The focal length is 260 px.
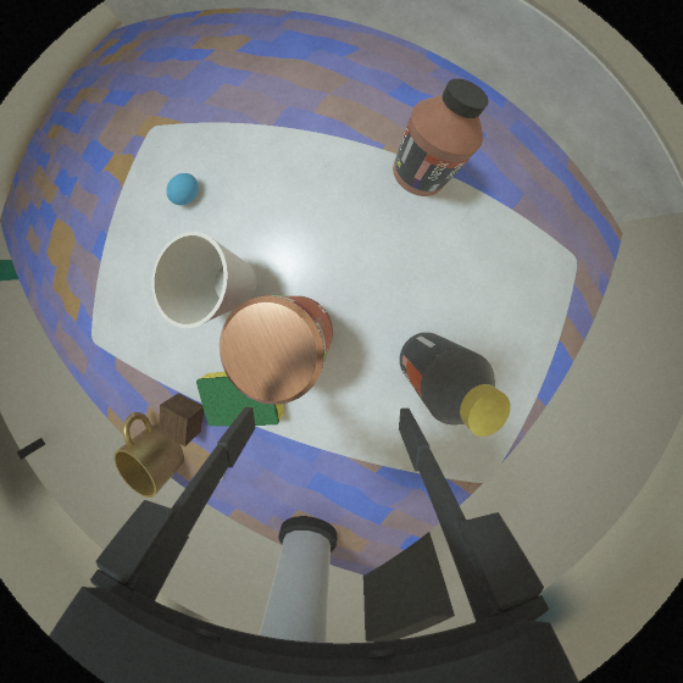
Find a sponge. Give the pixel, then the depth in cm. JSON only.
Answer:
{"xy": [232, 403], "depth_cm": 25.5}

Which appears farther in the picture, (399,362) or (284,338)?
(399,362)

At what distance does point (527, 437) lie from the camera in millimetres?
1080

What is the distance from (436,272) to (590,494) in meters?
2.676

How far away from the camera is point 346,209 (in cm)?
24.6

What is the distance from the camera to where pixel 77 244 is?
25.4 cm

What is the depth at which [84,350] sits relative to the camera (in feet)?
0.937

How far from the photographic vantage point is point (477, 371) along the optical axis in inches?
6.05

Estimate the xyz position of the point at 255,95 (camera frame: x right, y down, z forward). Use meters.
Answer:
(-0.114, -0.326, 0.218)

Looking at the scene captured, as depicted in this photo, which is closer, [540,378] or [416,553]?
[540,378]

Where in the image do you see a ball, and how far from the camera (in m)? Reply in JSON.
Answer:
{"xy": [182, 189], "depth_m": 0.211}

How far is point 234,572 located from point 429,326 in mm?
2375

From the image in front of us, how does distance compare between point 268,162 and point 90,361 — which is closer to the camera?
point 268,162

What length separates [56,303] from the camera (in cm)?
27.3

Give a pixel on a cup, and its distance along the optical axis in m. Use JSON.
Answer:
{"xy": [199, 281], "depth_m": 0.231}

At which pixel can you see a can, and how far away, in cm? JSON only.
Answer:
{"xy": [276, 346], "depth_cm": 16.0}

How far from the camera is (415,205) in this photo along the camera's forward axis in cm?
24.3

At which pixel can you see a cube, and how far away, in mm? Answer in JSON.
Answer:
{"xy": [181, 418], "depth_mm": 250}

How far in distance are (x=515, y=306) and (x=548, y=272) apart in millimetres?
75

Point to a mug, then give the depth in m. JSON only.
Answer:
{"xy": [150, 455], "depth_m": 0.245}

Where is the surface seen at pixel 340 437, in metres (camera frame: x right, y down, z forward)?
(-0.001, 0.113, 0.290)

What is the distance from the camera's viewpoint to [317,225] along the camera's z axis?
0.820 ft

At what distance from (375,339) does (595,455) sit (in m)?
2.220
